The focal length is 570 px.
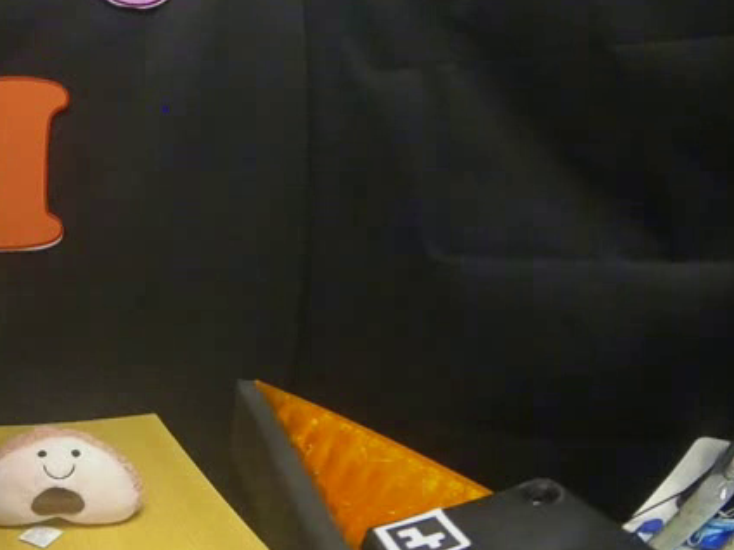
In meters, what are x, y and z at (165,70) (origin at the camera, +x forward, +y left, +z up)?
(0.895, 0.351, 0.426)

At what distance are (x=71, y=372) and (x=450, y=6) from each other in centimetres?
102.7

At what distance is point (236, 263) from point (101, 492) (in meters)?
0.58

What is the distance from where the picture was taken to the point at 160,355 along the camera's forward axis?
3.341ft

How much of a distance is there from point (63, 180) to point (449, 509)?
3.025ft

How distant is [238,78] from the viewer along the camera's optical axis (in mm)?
985

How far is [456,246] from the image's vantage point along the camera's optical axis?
0.98 m

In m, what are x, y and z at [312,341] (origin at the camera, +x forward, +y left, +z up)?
(1.195, 0.111, -0.160)

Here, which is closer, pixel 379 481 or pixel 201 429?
pixel 379 481

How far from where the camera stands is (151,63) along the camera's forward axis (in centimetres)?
87.9

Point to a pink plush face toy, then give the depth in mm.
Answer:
[57, 478], 591 mm

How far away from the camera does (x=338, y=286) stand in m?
1.14

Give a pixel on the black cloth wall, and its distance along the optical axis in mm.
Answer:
(540, 108), 838 mm

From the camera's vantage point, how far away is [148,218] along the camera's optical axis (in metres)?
0.94

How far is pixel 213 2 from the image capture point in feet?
3.03

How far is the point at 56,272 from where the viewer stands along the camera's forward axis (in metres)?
0.85

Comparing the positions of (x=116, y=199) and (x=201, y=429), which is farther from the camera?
(x=201, y=429)

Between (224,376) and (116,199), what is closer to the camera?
(116,199)

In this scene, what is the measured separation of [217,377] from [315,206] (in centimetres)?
44.8
